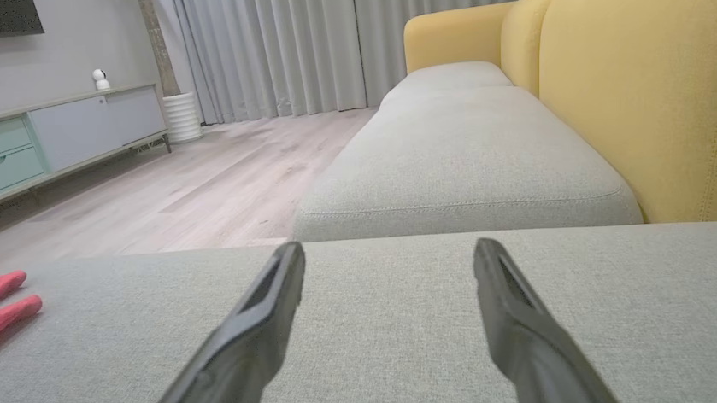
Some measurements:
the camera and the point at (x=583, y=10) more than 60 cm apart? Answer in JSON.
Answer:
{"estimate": true}
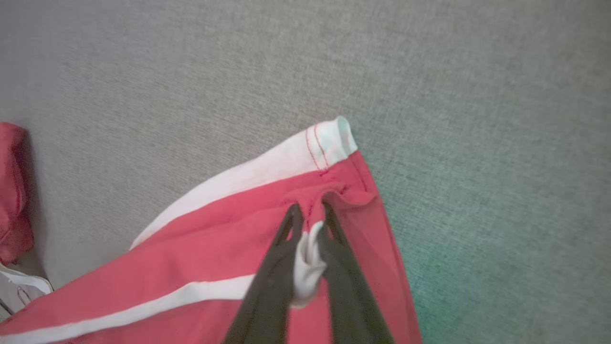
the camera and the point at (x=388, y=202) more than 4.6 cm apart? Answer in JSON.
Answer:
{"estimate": true}
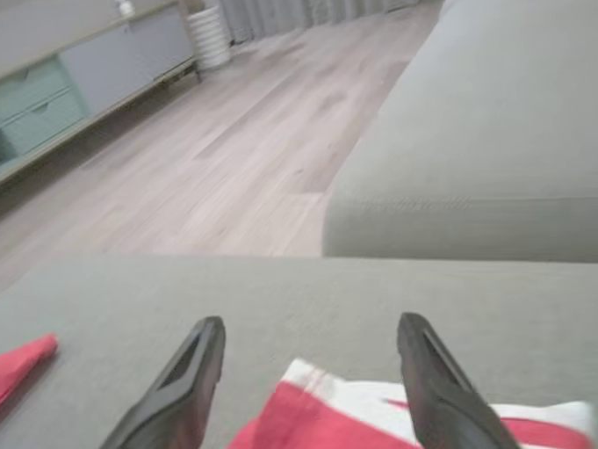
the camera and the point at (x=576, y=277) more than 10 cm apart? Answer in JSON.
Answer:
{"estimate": true}
